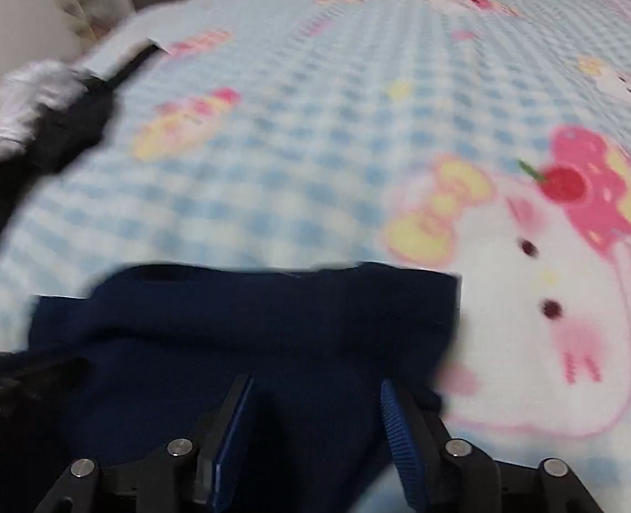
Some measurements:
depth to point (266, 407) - 5 in
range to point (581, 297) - 5 in
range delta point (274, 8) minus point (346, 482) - 21 in
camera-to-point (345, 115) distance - 9 in
